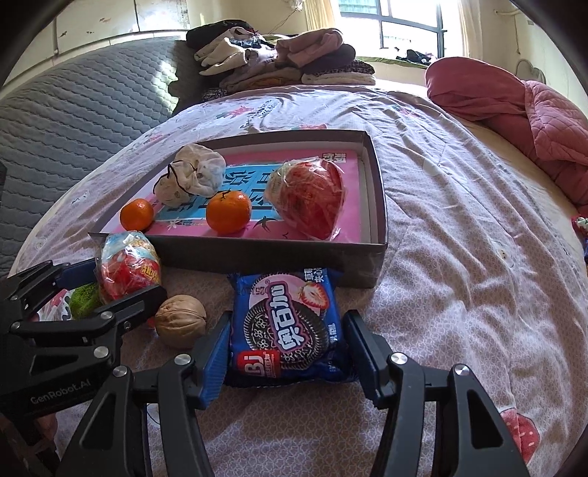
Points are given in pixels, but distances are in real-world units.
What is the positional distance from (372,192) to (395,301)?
0.103 meters

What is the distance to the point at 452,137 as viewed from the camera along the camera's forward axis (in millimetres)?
309

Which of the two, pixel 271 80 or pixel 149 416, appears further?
pixel 271 80

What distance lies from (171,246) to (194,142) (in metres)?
0.345

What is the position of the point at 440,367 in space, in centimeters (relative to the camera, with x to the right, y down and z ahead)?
(8.0, 5.9, 9.1)

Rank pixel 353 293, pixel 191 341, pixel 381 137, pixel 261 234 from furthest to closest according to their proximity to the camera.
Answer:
pixel 381 137 > pixel 261 234 > pixel 353 293 > pixel 191 341

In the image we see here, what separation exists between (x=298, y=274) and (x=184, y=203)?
0.605 feet

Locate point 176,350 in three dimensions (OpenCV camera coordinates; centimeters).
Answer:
(-7.0, 5.7, 11.7)

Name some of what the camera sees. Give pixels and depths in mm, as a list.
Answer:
- walnut (180, 321): 108 mm
- blue cookie packet (290, 323): 101 mm

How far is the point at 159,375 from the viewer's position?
6.2 cm

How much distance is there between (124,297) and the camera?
99mm

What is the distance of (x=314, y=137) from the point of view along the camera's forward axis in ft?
0.918

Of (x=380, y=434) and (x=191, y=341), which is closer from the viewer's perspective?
(x=380, y=434)

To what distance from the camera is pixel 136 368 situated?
109 mm

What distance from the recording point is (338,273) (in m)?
0.127

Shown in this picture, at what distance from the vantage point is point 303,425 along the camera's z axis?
8.7 cm

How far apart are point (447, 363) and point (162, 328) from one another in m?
0.157

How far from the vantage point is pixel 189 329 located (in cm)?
11.0
